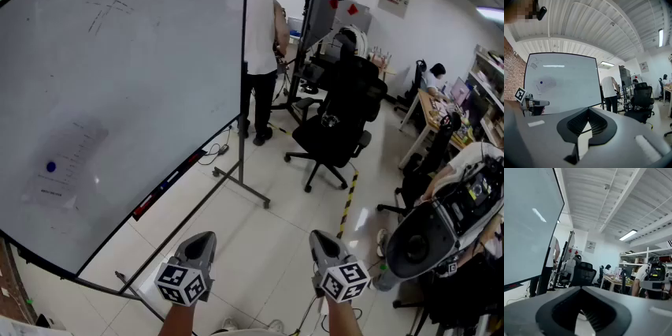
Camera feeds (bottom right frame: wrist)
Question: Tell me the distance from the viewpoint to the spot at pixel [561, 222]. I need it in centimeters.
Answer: 376.2 cm

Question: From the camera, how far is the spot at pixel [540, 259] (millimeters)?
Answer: 600 mm

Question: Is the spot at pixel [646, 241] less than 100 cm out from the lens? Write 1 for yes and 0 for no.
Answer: 0

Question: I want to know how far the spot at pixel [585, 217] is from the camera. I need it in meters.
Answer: 2.932 m

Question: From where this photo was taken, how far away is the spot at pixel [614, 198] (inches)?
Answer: 72.6 in

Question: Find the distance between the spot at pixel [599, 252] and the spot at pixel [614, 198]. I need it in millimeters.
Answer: 2169 mm

